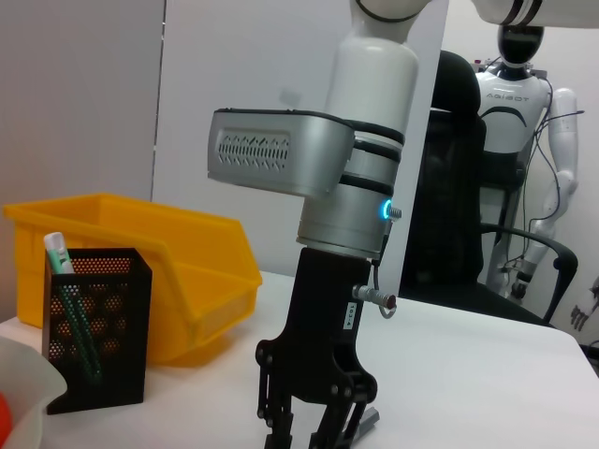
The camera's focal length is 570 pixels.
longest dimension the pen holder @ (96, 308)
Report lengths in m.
0.128 m
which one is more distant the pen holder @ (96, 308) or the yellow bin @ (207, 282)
the yellow bin
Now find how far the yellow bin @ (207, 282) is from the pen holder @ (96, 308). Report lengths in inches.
7.8 in
